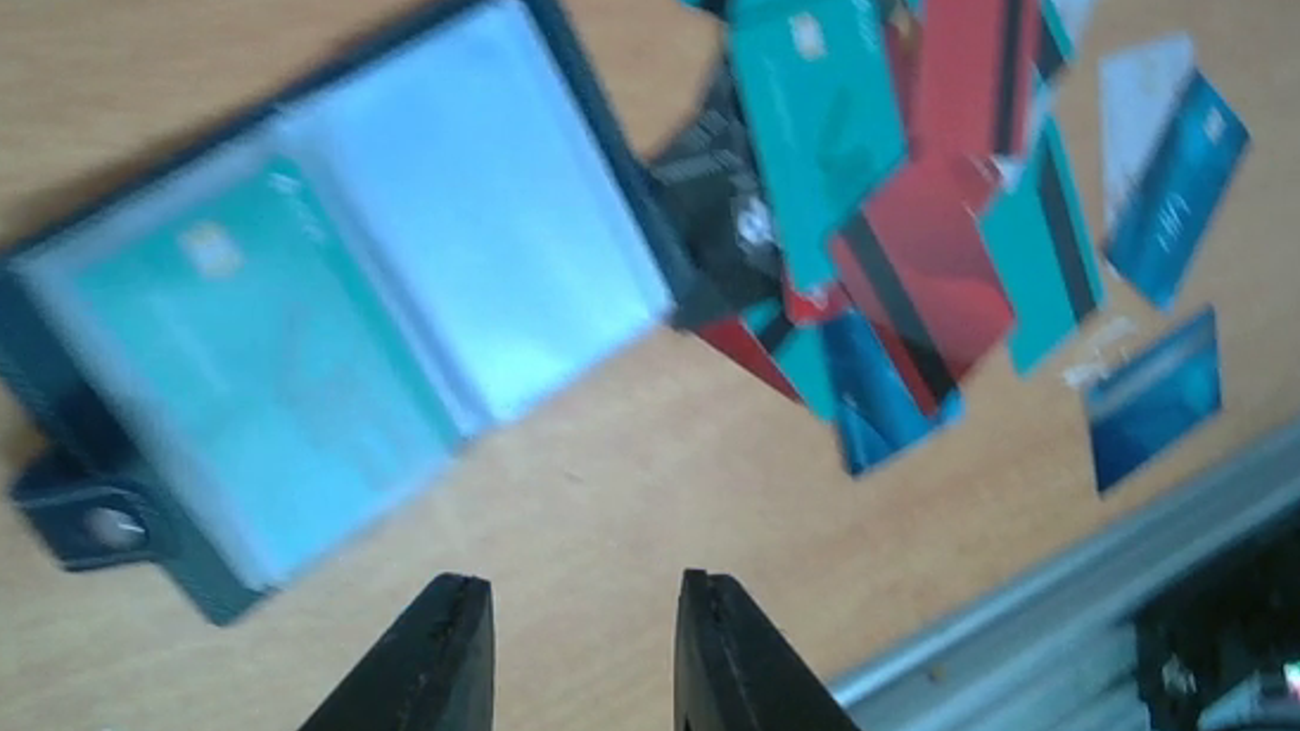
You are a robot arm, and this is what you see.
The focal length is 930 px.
The card holder seen at (155, 307) wider than 16 cm?
(A) Yes
(B) No
Answer: B
If the robot picked up the card holder seen at (155, 307) and set it down at the blue card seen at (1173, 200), would the object move farther from the camera or closer to the camera?
(A) closer
(B) farther
Answer: B
Which direction, right or left, would a robot push the blue card to get it to the card holder seen at (155, 307)?
(A) right
(B) left
Answer: B
